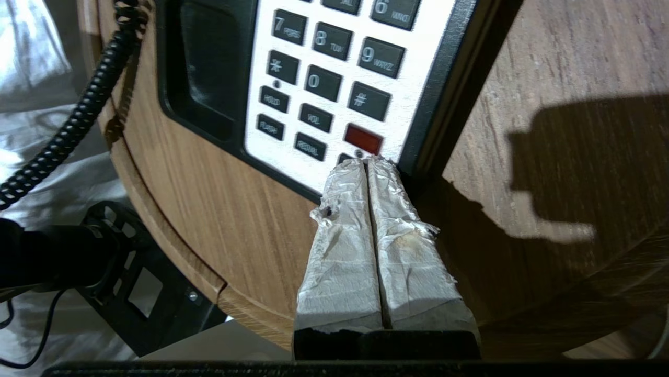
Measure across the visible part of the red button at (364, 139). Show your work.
True size ≈ 1.4 cm
Opposite edges: (346, 131), (380, 147)
Size in pixels = sqrt((380 - 346)^2 + (147 - 131)^2) = 38 px
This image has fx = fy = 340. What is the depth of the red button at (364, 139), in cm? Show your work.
Distance from the camera = focal length * true size / size in pixels = 340 * 1.4 / 38 = 12.5 cm
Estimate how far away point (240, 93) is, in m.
0.151
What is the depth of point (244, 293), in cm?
22.9
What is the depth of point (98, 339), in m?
0.669
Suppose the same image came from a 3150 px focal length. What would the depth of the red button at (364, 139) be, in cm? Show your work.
Distance from the camera = focal length * true size / size in pixels = 3150 * 1.4 / 38 = 116.1 cm
